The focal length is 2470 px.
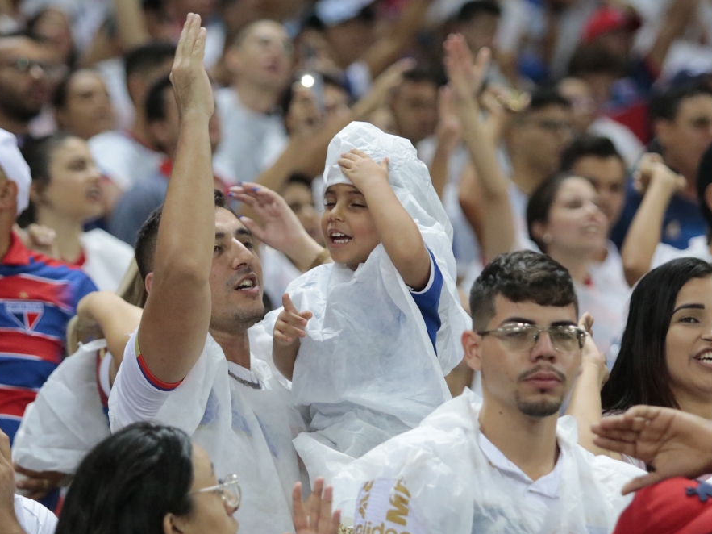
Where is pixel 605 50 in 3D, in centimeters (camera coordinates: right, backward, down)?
(199, -1979, -173)

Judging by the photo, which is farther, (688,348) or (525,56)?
(525,56)

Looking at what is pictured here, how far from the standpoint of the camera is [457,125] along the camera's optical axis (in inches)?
472

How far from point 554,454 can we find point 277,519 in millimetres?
1137

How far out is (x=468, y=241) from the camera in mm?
14104

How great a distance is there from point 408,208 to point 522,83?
1235cm

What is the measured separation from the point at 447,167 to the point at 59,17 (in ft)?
18.7

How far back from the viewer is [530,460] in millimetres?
6402

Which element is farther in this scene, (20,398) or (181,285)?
(20,398)

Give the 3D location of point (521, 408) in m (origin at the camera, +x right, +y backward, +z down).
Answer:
(0.42, -6.33, 0.36)

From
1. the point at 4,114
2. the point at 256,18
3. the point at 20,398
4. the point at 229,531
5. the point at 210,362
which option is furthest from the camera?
the point at 256,18

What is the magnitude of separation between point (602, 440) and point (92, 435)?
302cm

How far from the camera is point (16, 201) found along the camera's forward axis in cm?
998

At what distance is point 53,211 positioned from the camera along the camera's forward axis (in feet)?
38.3

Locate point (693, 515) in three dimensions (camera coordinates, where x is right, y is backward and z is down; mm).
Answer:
(785, -5747, 578)

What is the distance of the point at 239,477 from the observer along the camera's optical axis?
7.20 metres

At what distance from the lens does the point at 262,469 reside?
736 cm

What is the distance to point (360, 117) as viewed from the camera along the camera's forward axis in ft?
48.1

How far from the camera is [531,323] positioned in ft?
21.4

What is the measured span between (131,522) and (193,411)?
1.52 meters

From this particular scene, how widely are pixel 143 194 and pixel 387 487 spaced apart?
249 inches

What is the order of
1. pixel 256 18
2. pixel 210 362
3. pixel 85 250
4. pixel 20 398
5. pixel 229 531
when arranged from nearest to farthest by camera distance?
1. pixel 229 531
2. pixel 210 362
3. pixel 20 398
4. pixel 85 250
5. pixel 256 18
